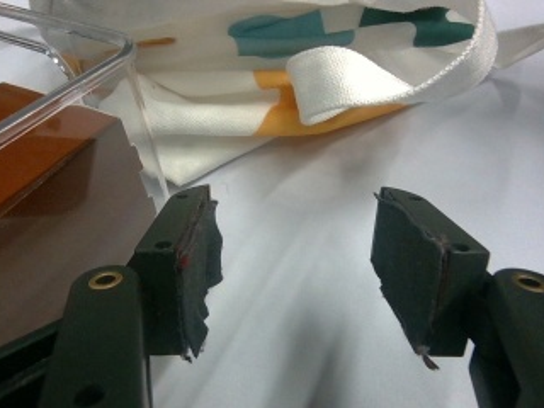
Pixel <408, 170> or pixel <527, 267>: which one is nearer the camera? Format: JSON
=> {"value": "pixel <527, 267>"}
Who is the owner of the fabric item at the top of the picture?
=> The photo cannot show that.
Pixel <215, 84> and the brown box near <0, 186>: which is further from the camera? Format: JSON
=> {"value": "pixel <215, 84>"}
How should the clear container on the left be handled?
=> Gently, gripping it by the rim.
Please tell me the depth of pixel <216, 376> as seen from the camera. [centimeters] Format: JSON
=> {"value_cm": 11.4}
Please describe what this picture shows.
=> Two dark gripper jaws are open above a white surface, with a clear container and a brown object at the left and a patterned white fabric item with a strap behind them.
